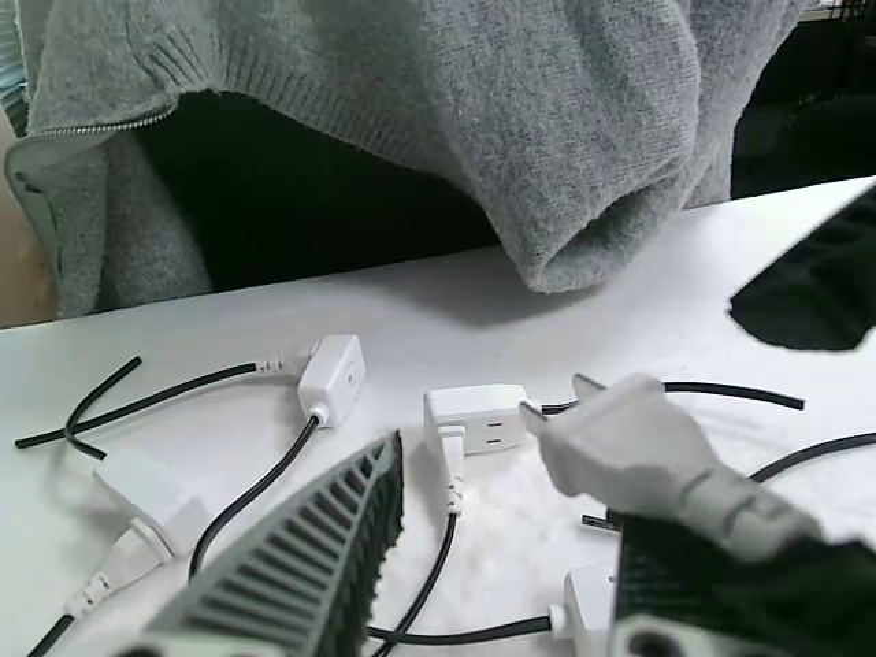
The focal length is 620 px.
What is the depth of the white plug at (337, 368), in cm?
29.6
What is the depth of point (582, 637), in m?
0.194
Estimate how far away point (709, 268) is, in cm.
36.5
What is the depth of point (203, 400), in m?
0.292
